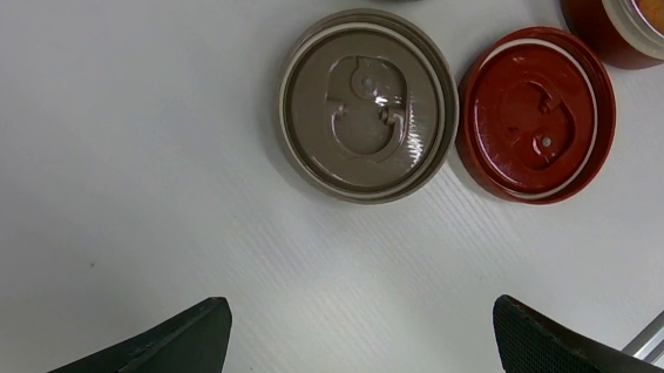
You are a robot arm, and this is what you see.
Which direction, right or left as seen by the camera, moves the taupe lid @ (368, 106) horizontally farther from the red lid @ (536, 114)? Left.
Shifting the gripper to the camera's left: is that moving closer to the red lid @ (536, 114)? No.
